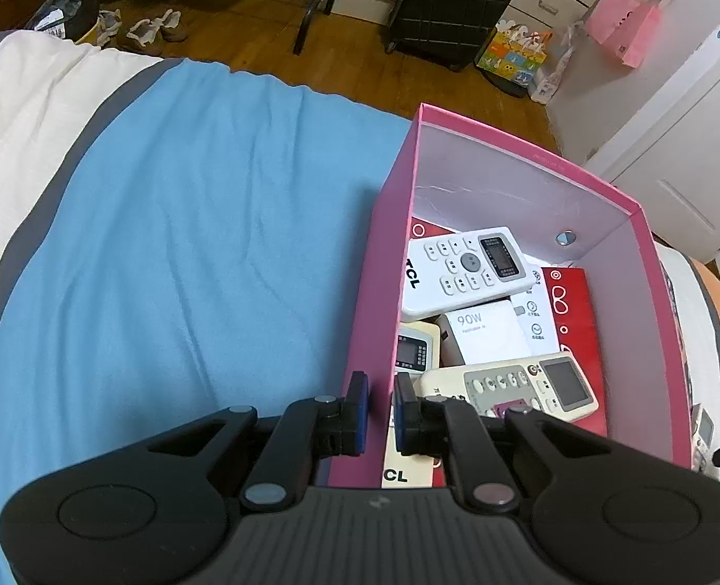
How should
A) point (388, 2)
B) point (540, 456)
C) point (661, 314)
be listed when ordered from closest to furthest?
point (540, 456) → point (661, 314) → point (388, 2)

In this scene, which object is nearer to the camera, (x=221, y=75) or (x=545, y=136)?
(x=221, y=75)

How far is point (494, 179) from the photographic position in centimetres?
27.7

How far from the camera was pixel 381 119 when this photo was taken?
1.256 feet

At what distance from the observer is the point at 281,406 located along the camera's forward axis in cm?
23.3

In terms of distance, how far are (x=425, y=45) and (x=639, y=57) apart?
2.591 ft

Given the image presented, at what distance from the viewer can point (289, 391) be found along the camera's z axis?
238 millimetres

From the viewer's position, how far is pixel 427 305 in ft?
0.874

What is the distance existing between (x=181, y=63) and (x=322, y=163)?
0.732 feet

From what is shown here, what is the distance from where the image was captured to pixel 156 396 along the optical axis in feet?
0.695

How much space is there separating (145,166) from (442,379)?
0.909 feet

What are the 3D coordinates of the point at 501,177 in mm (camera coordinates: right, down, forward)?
(106, -87, 274)

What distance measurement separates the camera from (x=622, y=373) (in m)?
0.254

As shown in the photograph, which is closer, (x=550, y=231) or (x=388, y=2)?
(x=550, y=231)

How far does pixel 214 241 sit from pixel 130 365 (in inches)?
4.20

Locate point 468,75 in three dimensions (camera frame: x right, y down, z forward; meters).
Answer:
(0.432, -0.882, 1.374)

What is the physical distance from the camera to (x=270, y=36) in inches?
43.35

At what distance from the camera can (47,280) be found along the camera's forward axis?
0.213 meters

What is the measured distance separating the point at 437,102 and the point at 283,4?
2.479 ft

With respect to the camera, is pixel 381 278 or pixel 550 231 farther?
pixel 550 231

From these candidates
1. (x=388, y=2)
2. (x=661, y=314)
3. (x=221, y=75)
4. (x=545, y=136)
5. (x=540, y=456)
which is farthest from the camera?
(x=545, y=136)

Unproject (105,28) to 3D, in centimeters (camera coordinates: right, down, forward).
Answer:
(-81.3, -82.7, 81.6)

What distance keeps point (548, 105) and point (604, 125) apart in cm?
43.6
